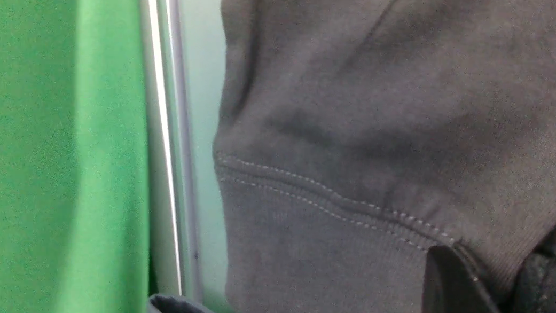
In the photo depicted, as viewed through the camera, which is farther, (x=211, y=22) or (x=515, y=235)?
(x=211, y=22)

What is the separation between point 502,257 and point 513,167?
0.021 m

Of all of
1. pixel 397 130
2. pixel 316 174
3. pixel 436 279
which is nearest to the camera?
pixel 436 279

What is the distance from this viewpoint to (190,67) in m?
0.184

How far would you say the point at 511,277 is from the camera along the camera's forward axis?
0.355ft

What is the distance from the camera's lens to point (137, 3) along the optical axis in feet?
0.640

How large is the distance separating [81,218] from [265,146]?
85 millimetres

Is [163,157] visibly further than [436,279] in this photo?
Yes

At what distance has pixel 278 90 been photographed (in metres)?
0.148

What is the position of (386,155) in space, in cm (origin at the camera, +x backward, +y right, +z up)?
(-12.8, 2.9, 0.0)

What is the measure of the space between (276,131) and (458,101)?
0.193 feet

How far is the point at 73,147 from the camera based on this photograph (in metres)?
0.186

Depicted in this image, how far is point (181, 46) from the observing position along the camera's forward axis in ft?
0.609

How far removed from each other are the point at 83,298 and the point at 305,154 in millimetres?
112

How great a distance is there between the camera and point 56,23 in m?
0.177

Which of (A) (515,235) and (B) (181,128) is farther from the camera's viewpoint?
(B) (181,128)

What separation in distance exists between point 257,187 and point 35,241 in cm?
8.6

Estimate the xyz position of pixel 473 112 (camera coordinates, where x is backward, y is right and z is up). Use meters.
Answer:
(-0.109, 0.045, 0.010)

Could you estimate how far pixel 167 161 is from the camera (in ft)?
0.670

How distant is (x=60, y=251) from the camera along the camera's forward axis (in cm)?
18.6

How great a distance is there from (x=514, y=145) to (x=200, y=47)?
0.115 metres

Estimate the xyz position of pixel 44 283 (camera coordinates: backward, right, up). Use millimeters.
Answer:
(-184, -87, -47)

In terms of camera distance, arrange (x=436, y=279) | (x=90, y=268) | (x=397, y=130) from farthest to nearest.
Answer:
(x=90, y=268) > (x=397, y=130) > (x=436, y=279)
